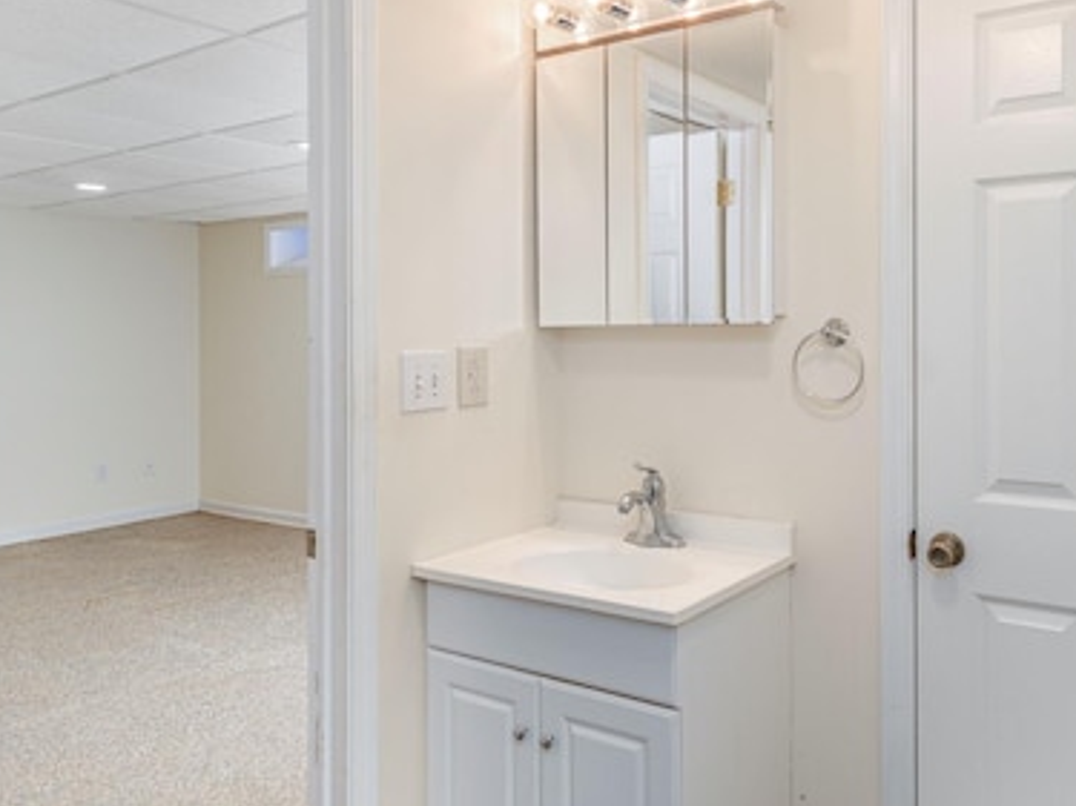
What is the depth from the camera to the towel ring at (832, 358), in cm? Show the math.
Opposite edges: (829, 317), (829, 410)
True size across the view ~ 19.7 cm
Apparent size = 410 - 317 = 93 px
Focal length ~ 920 px
Distance = focal length * true size / apparent size = 920 * 19.7 / 93 = 194.9 cm
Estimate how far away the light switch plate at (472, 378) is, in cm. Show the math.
Opposite edges: (472, 347), (472, 409)
True size across the view ~ 13.9 cm
Apparent size = 409 - 347 = 62 px
Distance = focal length * true size / apparent size = 920 * 13.9 / 62 = 206.3 cm
